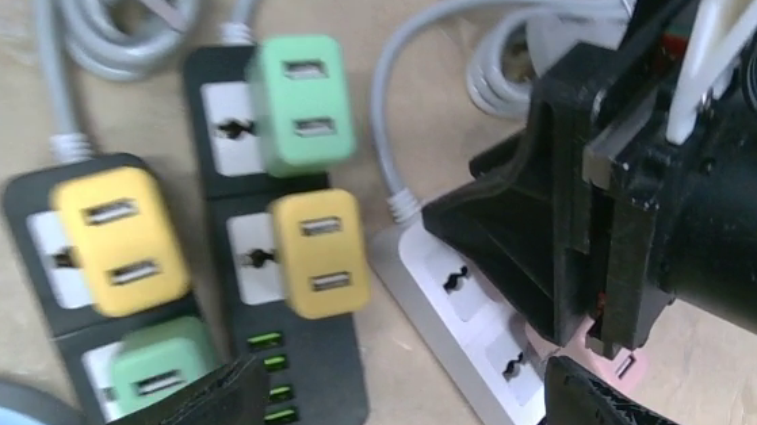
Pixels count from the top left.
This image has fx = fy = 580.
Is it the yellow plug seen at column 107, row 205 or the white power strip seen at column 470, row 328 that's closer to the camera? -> yellow plug
